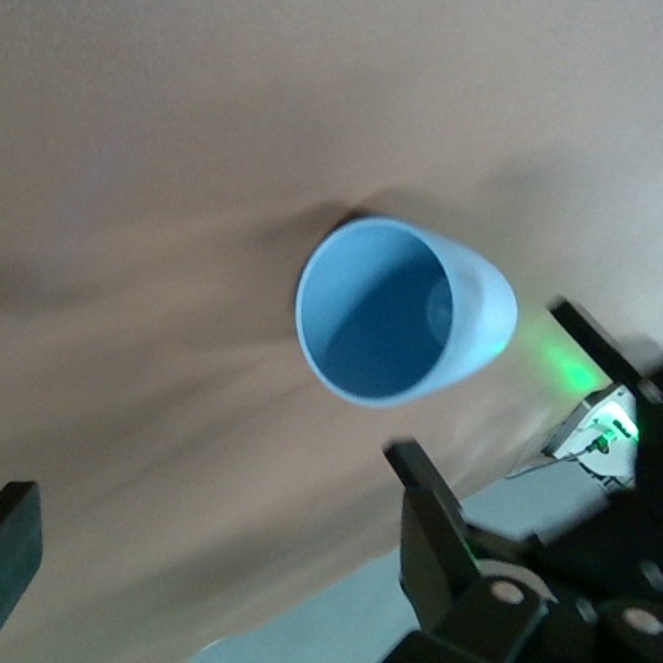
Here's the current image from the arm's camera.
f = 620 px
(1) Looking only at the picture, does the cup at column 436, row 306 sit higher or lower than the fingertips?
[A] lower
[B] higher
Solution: [B]
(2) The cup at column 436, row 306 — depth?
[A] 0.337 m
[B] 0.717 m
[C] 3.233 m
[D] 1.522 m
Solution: [A]
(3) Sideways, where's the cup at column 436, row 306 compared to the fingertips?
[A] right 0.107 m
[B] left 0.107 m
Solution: [A]
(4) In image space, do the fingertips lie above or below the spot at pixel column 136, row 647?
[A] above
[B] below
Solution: [A]
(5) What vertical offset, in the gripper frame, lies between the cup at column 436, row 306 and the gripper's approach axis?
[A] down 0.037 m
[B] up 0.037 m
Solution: [B]
